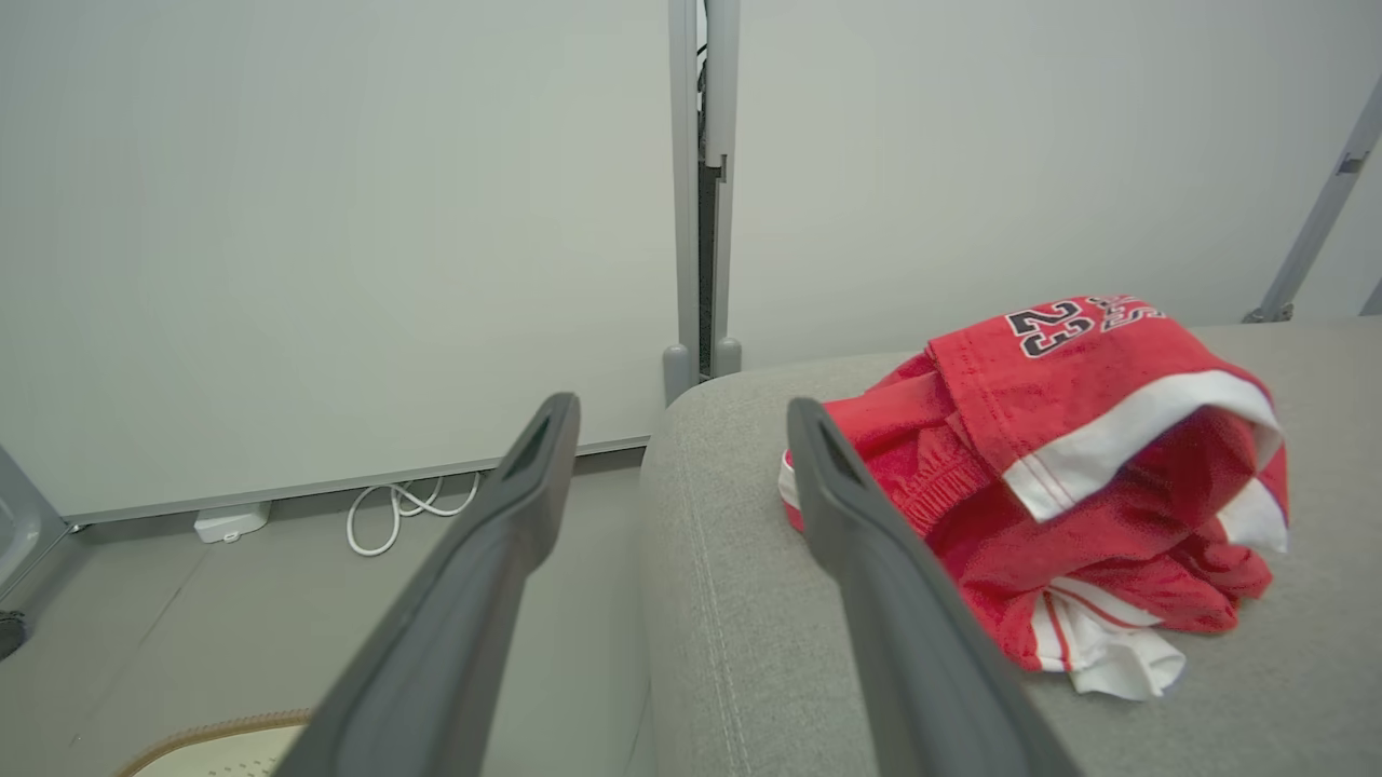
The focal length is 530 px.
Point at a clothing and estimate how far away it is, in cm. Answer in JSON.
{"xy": [1062, 474], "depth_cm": 22.0}
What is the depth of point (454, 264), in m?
0.66
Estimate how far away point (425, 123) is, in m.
0.57
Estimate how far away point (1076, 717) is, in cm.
22.3
